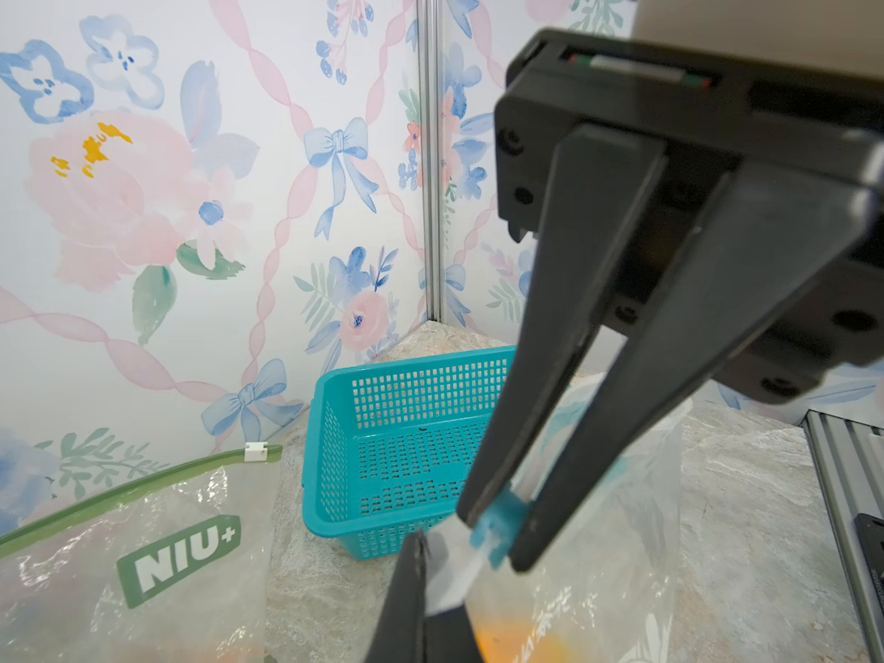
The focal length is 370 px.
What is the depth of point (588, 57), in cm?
8.8
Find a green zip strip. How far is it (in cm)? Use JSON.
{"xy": [103, 505], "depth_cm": 20.7}
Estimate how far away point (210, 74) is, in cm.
44.0
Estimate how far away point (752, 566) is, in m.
0.413
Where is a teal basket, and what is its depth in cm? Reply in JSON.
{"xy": [401, 417], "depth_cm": 61.1}
